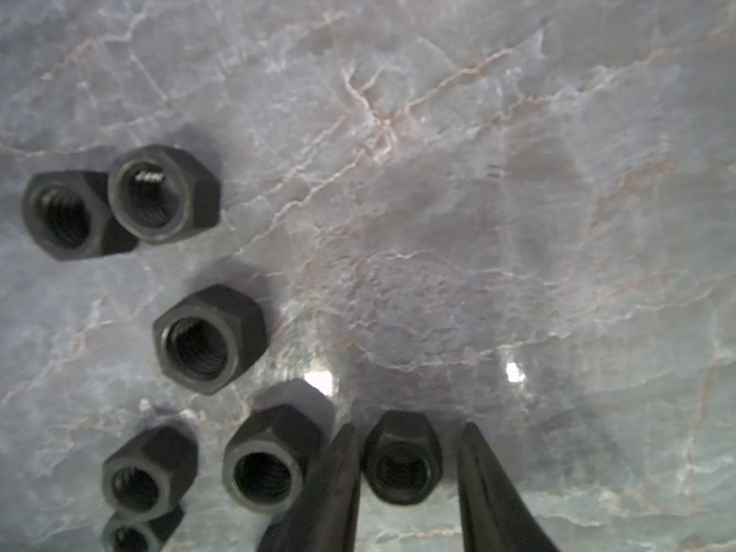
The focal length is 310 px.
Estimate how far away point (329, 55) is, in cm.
7.8
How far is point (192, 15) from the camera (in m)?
0.077
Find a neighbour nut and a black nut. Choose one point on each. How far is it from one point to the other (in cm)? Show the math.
Neighbour nut: pixel (272, 449), depth ≈ 8.2 cm
Black nut: pixel (401, 449), depth ≈ 8.6 cm
Difference in the image plane ≈ 3.4 cm
Depth difference = 8.6 − 8.2 = 0.4 cm
Total distance = √(difference in the image plane² + depth difference²) = √(3.4² + 0.4²) = 3.4 cm
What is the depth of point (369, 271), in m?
0.087
